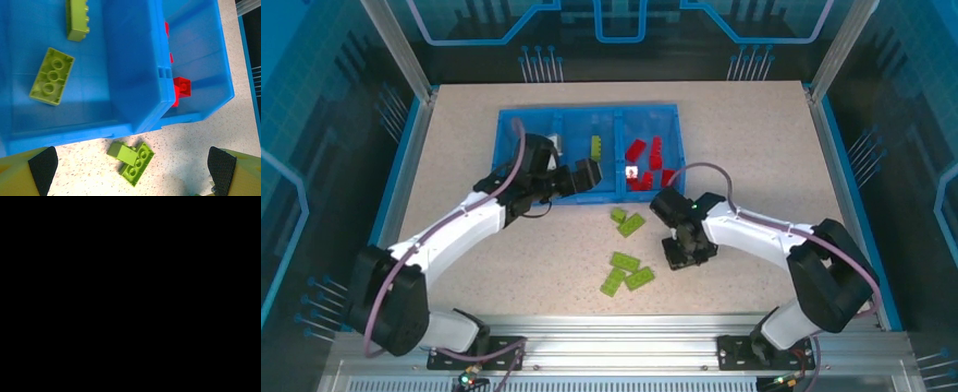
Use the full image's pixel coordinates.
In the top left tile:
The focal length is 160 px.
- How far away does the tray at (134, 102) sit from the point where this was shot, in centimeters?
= 20.5
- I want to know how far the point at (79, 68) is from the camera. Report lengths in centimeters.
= 23.2
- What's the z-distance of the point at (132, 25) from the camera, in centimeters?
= 20.1
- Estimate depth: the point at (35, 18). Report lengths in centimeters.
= 20.9
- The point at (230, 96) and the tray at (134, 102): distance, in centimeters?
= 16.0
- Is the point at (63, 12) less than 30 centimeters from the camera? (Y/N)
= Y
